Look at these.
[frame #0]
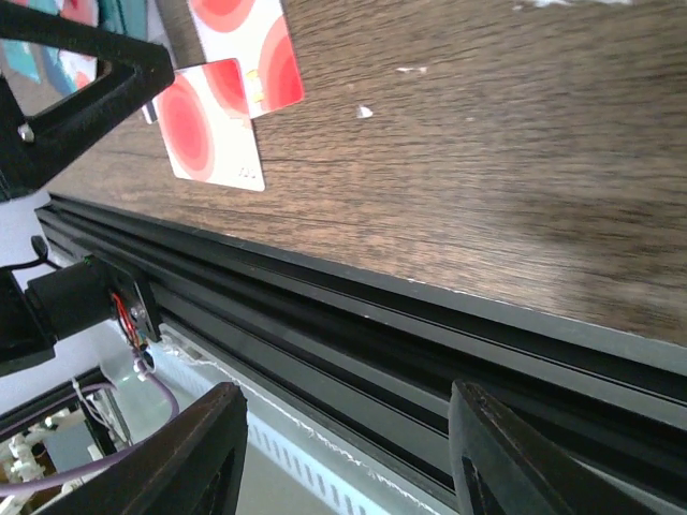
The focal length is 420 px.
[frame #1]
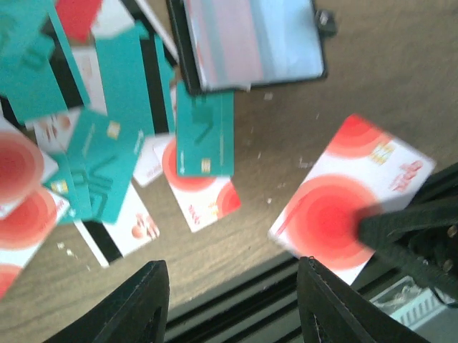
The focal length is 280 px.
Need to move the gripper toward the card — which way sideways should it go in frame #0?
left

